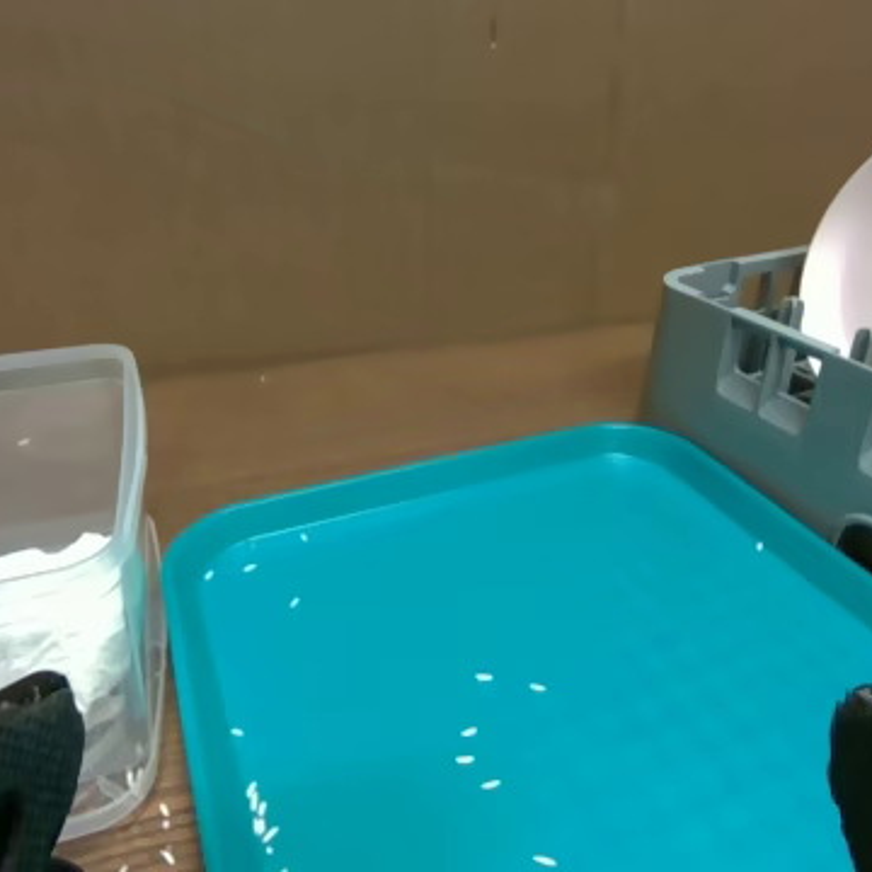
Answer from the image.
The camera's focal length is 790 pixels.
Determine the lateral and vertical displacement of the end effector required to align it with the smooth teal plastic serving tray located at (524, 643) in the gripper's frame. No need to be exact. right by 0.03 metres; down by 0.16 metres
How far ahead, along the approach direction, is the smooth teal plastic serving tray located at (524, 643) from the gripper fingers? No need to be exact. approximately 0.20 metres
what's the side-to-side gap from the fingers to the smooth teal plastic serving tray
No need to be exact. right by 0.03 metres
